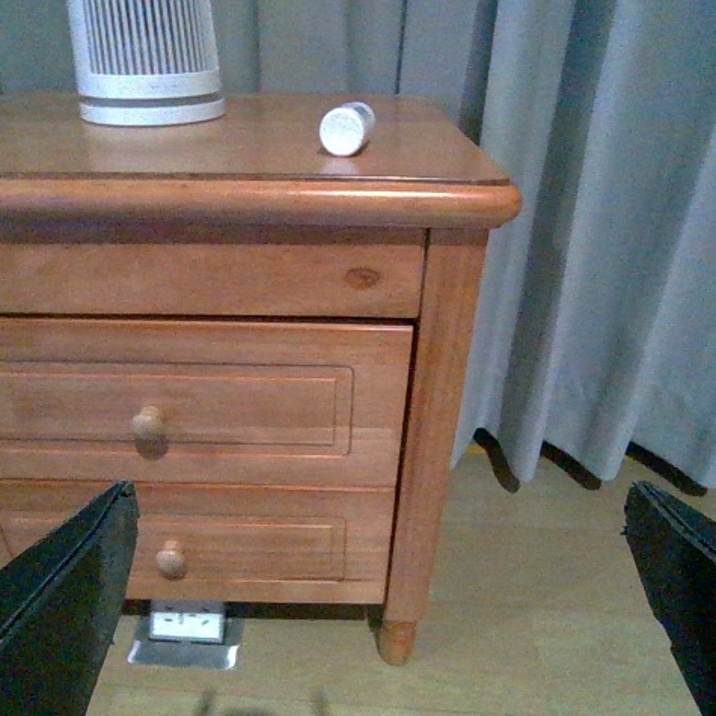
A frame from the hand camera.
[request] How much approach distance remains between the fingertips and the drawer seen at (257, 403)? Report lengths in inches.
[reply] 11.6 inches.
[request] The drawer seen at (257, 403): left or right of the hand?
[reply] Left.
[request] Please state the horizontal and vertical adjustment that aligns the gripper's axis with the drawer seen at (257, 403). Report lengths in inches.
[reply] 2.4 inches to the left / 6.9 inches down.
